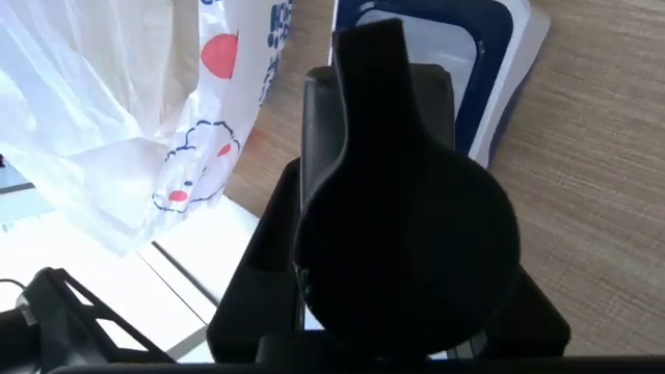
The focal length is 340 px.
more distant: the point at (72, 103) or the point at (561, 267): The point at (72, 103)
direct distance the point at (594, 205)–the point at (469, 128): 9 centimetres
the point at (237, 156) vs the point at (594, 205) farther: The point at (237, 156)
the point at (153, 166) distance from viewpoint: 32 centimetres
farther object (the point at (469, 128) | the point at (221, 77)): The point at (221, 77)
